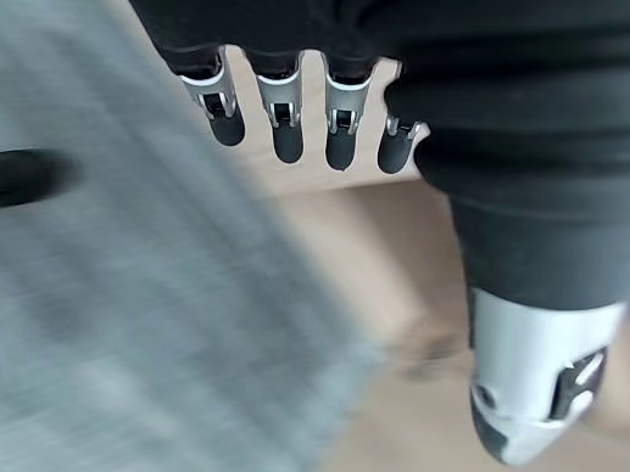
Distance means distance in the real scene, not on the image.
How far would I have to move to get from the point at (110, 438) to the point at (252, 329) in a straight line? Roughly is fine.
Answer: They're about 28 cm apart.
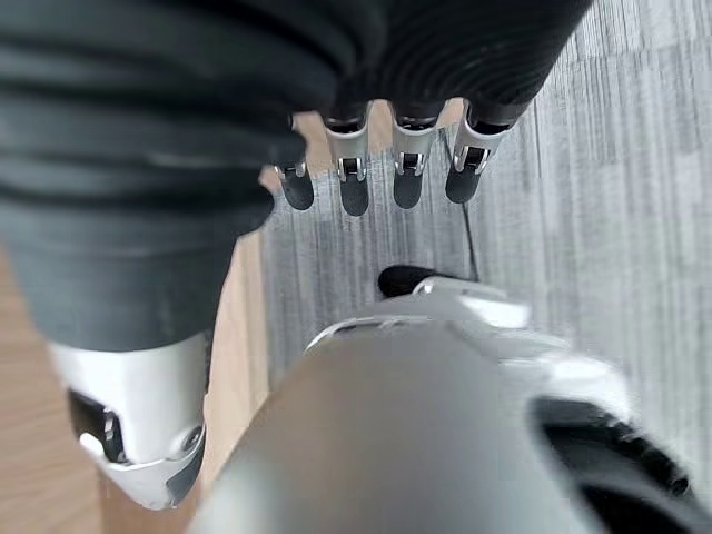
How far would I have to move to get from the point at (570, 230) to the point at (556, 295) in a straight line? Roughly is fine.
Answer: They're about 10 cm apart.
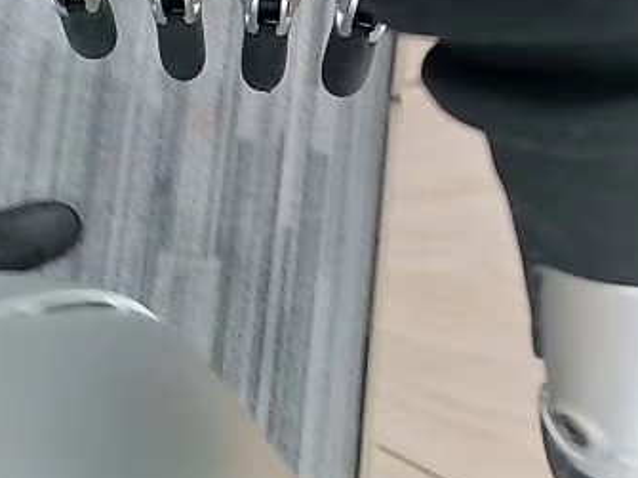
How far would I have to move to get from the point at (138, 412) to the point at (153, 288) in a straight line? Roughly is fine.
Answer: They're about 52 cm apart.
